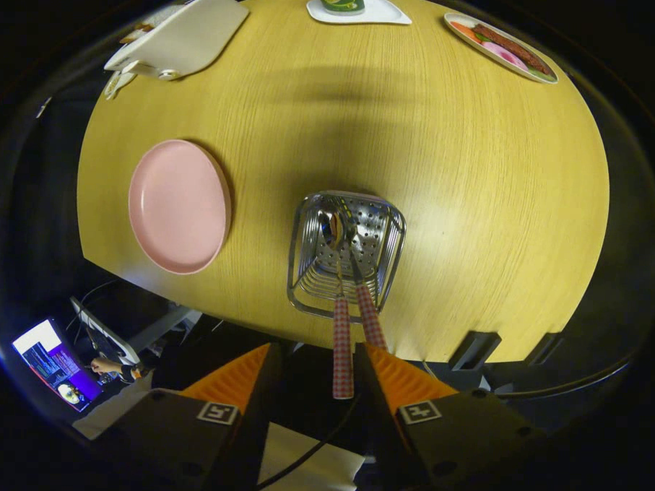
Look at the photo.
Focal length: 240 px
Prompt: Check which of the pink plate near (180,205) and the wooden table near (467,190) is farther from the camera.
Response: The pink plate, I'd say.

Prompt: How far does the point at (417,380) lie from the point of view of this shot?
Response: Depth: 3.5 inches.

Prompt: So which is further, the point at (157,276) or the point at (360,122)?
Response: I'd go with the point at (157,276).

Prompt: What is the distance between the camera and the point at (413,161)?
Response: Around 8.6 inches.

